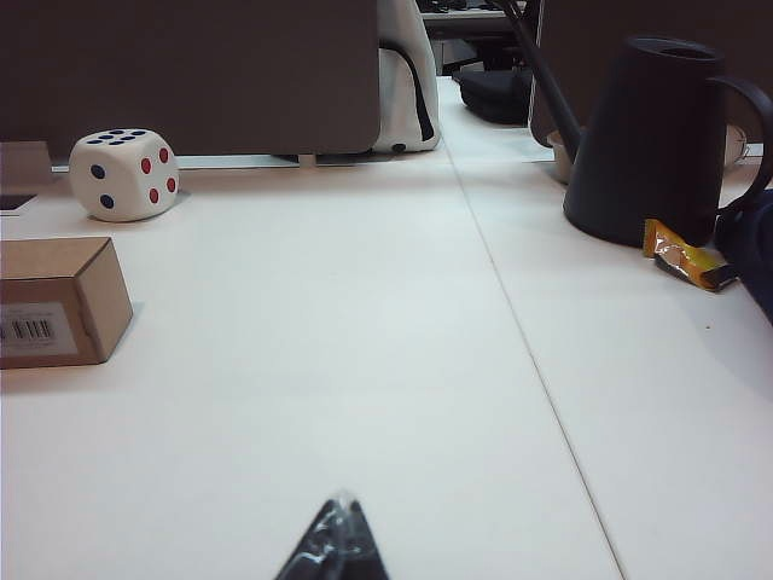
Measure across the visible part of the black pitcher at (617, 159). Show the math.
Real size ≈ 18.3 cm
Edge pixels: (600, 237), (646, 38)
Size in pixels = √((646 − 600)² + (237 − 38)²) = 204 px
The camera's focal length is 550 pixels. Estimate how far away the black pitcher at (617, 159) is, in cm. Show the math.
Distance = focal length × real size / size in pixels = 550 × 18.3 / 204 = 49.3 cm
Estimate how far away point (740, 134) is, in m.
0.69
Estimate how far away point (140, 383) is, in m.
0.36
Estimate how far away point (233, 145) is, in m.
0.73
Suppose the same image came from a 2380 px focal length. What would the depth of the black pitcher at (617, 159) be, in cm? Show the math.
Distance = focal length × real size / size in pixels = 2380 × 18.3 / 204 = 213.5 cm
